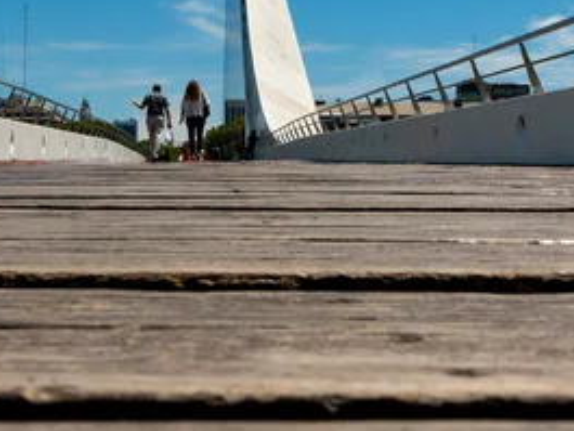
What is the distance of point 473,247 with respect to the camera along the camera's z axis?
1930mm

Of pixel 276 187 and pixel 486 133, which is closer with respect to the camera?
pixel 276 187

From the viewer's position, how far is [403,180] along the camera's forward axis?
203 inches

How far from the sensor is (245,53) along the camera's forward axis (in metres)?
38.8

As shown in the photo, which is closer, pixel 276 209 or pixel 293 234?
pixel 293 234

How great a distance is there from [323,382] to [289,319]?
30cm

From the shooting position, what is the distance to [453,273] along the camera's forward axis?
1.52 metres

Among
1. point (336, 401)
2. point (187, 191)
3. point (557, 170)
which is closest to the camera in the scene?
point (336, 401)

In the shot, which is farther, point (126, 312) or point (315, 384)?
point (126, 312)

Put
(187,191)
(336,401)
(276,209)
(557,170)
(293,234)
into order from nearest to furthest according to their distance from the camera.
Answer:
(336,401) < (293,234) < (276,209) < (187,191) < (557,170)

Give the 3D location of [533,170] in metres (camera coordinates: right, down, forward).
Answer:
(1.86, -0.35, 7.36)

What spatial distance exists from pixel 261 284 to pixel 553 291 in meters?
0.43

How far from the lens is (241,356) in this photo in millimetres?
1015

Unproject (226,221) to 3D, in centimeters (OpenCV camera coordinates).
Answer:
(-16, 2, 246)

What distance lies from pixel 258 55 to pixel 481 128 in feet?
89.8

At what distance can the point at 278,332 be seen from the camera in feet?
3.72

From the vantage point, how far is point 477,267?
5.31ft

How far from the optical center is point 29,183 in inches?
187

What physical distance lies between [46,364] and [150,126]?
20.0 meters

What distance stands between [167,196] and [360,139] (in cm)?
1453

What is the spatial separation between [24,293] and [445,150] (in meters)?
11.5

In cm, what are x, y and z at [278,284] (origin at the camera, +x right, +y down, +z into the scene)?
(-1, 10, 143)

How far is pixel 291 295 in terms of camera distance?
1375mm
